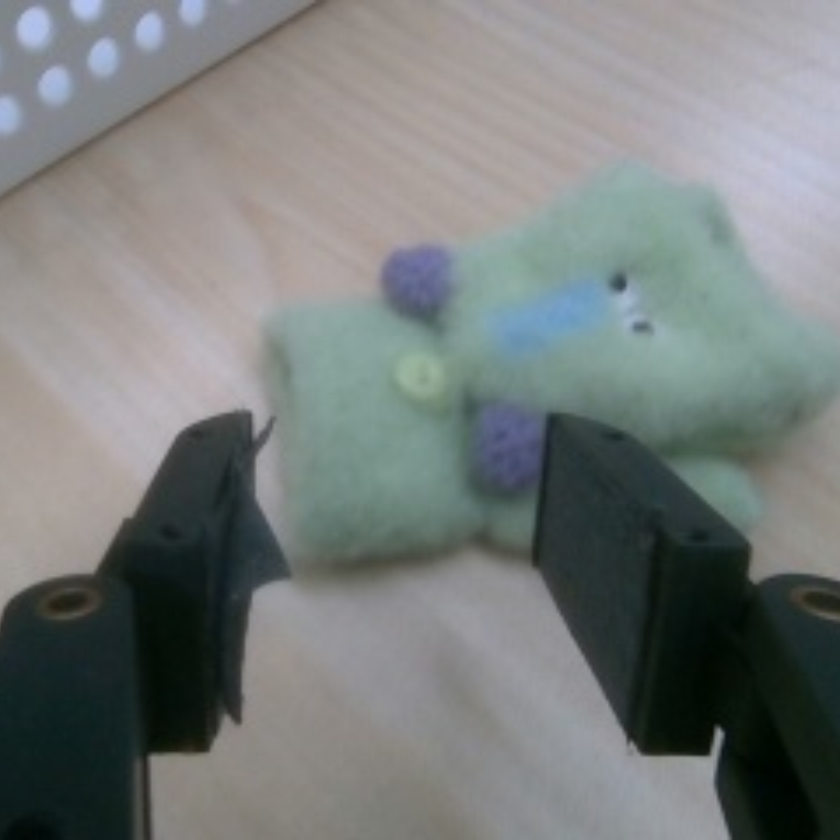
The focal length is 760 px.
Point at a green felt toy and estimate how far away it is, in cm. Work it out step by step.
Pixel: (603, 316)
Opposite edges: (270, 385), (827, 332)
Size in the image = √((827 - 270)² + (385 - 332)²) = 560 px
True size ≈ 11.3 cm
Depth = focal length · true size / size in the image = 760 · 11.3 / 560 = 15.3 cm
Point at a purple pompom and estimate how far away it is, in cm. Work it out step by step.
Pixel: (418, 267)
Opposite edges: (416, 246), (416, 316)
Size in the image = 316 - 246 = 70 px
True size ≈ 1.6 cm
Depth = focal length · true size / size in the image = 760 · 1.6 / 70 = 17.4 cm
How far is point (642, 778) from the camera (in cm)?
13.2
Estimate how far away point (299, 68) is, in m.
0.226
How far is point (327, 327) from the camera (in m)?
0.159
